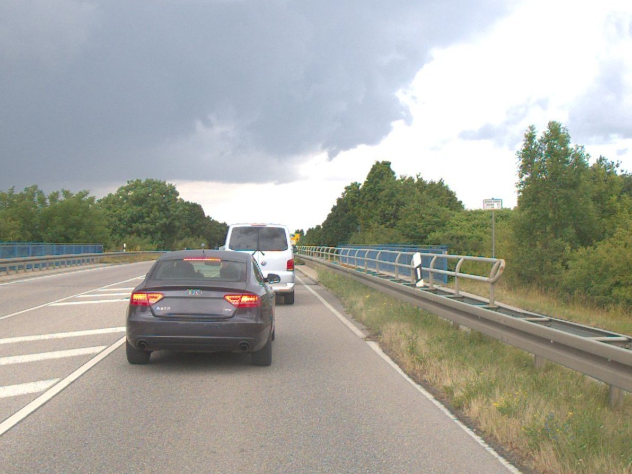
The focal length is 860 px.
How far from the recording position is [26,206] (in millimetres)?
55983

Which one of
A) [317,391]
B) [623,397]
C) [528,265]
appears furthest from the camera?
[528,265]

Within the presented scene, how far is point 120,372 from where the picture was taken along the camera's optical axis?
9.96 metres

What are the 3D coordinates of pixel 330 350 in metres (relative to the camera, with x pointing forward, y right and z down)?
(12.50, 0.20, 1.57)

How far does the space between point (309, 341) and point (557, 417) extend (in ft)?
23.3

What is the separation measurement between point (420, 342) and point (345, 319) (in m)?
6.10

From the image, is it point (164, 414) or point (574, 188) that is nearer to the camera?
point (164, 414)

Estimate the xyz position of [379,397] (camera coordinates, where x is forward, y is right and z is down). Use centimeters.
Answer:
(863, 63, 154)

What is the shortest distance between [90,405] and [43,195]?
52.1 metres

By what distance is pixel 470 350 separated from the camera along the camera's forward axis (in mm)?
10114

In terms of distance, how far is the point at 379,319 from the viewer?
15.0 m

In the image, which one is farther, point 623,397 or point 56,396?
point 56,396

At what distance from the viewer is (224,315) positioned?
9.81m

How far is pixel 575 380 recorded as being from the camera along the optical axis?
8.71 metres

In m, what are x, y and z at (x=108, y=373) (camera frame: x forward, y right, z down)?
(9.91, -2.43, 1.52)

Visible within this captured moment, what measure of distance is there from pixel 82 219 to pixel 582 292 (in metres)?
44.7

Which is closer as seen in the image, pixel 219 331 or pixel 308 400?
pixel 308 400

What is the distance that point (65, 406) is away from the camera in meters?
7.83

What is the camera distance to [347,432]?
7029 mm

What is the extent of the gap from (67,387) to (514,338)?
4.75 meters

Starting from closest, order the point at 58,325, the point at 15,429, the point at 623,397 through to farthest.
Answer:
the point at 15,429 < the point at 623,397 < the point at 58,325

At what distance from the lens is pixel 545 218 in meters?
24.5

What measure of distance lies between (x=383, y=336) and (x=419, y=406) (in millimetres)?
5553
